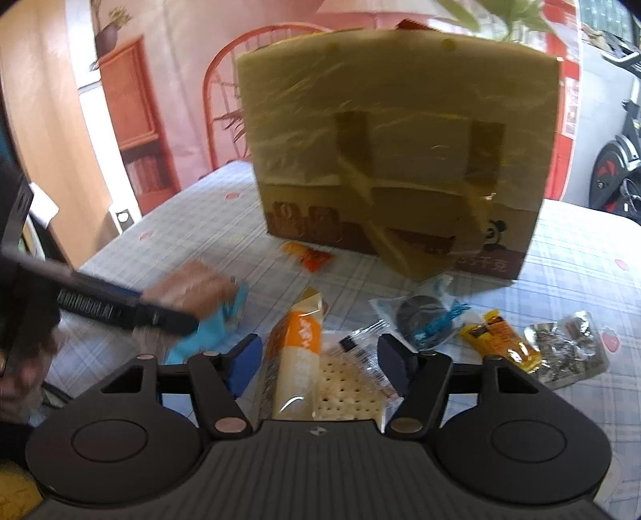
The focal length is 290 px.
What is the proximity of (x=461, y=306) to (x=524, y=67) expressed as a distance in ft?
0.619

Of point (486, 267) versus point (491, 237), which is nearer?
point (491, 237)

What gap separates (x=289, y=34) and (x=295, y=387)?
62.3cm

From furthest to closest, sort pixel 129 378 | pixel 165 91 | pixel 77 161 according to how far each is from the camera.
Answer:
pixel 77 161 → pixel 165 91 → pixel 129 378

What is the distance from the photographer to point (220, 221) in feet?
1.358

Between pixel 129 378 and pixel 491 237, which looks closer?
pixel 129 378

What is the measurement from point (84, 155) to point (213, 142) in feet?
2.186

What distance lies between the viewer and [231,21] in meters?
0.457

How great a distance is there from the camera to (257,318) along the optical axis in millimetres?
258

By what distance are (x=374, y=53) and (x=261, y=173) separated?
0.550 ft

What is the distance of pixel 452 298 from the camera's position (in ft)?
0.735

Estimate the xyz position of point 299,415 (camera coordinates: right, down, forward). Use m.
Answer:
(-0.009, 0.077, 0.139)

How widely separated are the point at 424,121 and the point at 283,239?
21.0 cm

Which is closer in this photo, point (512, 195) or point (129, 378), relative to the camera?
point (129, 378)

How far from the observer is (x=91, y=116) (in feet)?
2.627

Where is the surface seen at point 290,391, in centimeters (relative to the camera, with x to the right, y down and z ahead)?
(-1.4, 6.7, 14.9)

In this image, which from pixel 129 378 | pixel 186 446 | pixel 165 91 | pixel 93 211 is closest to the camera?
pixel 186 446

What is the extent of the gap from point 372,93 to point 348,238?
146 millimetres

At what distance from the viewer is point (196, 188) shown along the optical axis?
0.541 m

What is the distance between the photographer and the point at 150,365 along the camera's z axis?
7.7cm

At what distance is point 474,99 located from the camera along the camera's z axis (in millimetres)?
170

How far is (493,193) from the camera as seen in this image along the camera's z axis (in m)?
0.207

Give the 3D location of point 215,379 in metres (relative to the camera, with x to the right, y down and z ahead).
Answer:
(-0.028, 0.032, 0.075)
